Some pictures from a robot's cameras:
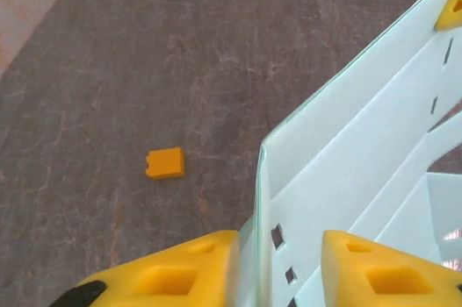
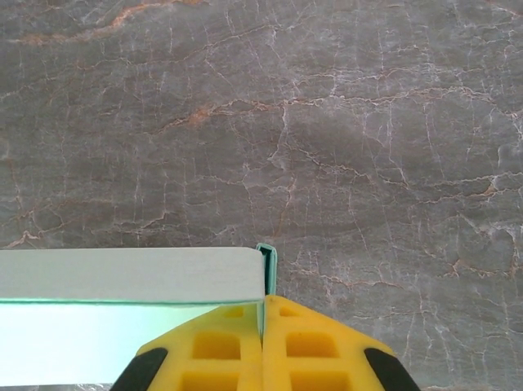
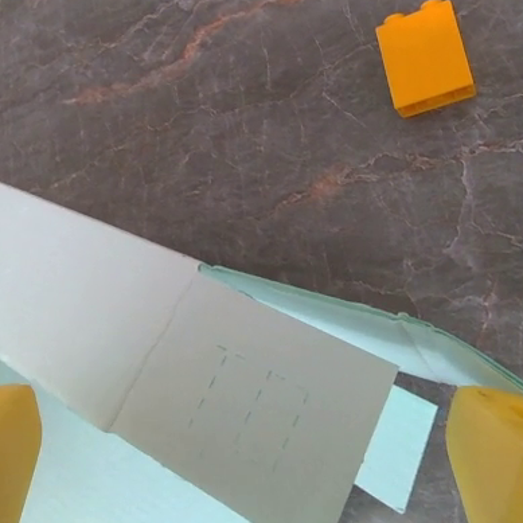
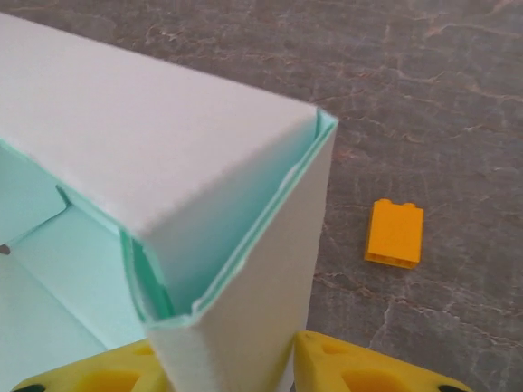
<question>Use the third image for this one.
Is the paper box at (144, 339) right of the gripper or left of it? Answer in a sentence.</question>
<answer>The paper box at (144, 339) is positioned to the gripper's left.</answer>
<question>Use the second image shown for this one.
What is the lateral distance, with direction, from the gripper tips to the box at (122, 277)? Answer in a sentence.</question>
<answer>Measured left/right from the fingertips, the box at (122, 277) sits 3.6 centimetres to the left.</answer>
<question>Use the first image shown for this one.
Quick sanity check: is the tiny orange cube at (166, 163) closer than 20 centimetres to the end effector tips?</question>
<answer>no</answer>
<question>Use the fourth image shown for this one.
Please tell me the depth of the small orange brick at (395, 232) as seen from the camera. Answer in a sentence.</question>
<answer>In camera coordinates, the small orange brick at (395, 232) has a depth of 23.1 centimetres.</answer>
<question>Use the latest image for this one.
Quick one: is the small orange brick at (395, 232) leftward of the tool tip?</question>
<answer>no</answer>
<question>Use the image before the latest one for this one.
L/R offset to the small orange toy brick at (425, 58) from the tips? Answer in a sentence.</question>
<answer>Relative to the jaws, the side-to-side position of the small orange toy brick at (425, 58) is 7.5 centimetres to the right.</answer>
